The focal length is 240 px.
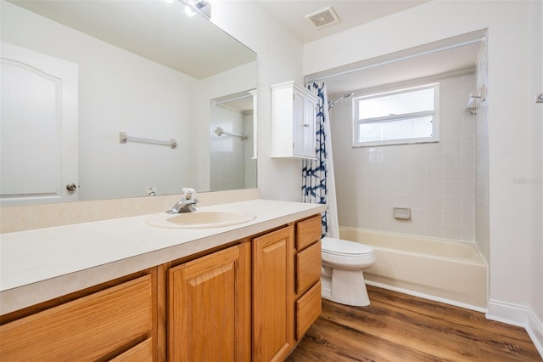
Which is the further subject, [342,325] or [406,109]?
[406,109]

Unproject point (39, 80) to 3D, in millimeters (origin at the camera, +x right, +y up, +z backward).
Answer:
(-861, 373, -901)

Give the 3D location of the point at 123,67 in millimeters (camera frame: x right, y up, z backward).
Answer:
(-707, 541, -1159)

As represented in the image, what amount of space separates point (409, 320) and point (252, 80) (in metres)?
2.14

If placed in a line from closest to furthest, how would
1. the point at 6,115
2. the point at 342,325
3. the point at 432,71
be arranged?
1. the point at 6,115
2. the point at 342,325
3. the point at 432,71

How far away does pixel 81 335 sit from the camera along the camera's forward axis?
0.51 metres

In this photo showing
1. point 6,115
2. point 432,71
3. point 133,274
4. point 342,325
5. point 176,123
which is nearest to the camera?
point 133,274

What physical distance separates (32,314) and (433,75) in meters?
3.48

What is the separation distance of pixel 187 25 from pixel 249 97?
24.7 inches

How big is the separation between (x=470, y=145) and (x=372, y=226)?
1.36m

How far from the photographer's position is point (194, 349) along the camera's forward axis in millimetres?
750

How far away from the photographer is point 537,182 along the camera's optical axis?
153 cm

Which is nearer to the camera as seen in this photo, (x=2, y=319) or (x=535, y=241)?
(x=2, y=319)

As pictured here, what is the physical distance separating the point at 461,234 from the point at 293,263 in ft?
7.63

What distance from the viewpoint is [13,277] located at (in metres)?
0.47

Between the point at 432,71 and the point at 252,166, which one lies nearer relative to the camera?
the point at 252,166

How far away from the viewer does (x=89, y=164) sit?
1047 mm

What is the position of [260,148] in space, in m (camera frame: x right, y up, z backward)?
(-0.09, 0.27, -2.02)

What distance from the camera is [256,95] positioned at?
6.40 feet

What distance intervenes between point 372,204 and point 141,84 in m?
2.83

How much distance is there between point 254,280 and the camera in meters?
1.00

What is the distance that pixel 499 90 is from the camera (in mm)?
1712

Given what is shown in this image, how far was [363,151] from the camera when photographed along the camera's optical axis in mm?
3162
